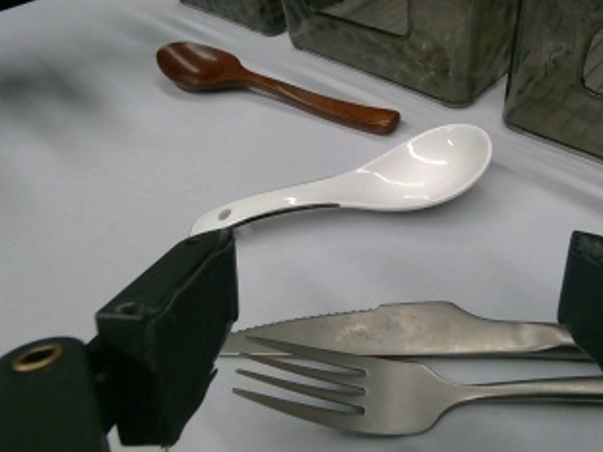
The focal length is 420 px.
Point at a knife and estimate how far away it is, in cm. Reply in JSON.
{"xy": [423, 328], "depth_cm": 14.3}
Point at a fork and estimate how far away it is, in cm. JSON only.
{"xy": [394, 396], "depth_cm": 12.9}
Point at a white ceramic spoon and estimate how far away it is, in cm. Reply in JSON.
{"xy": [429, 169], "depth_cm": 18.2}
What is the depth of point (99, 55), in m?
0.338
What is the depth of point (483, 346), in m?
0.136
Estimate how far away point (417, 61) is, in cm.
22.6
